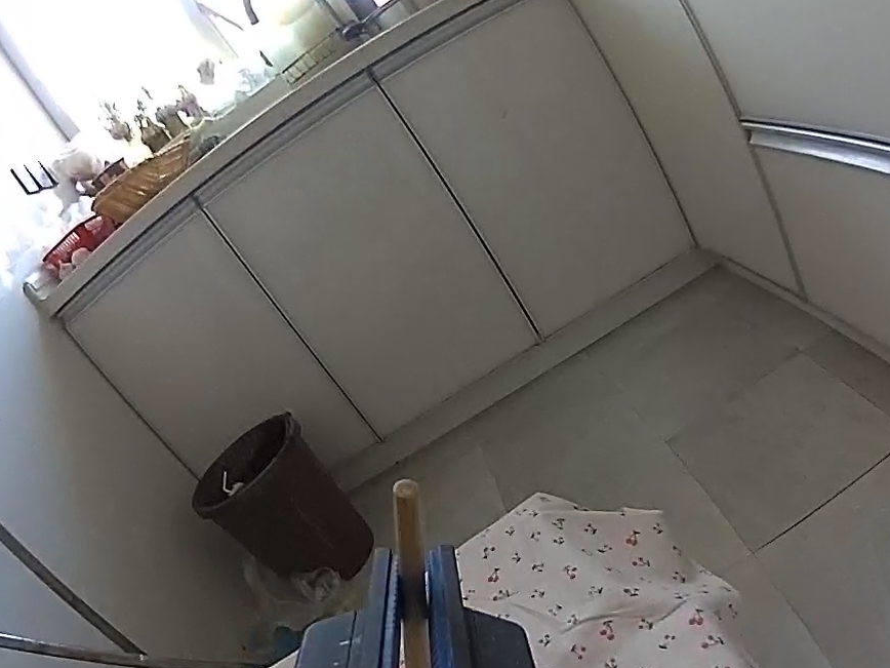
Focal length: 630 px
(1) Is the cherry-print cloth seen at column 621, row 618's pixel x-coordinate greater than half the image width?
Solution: Yes.
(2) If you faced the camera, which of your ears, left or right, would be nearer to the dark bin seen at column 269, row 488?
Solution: Right.
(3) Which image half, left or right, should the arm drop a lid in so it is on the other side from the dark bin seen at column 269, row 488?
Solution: Right.
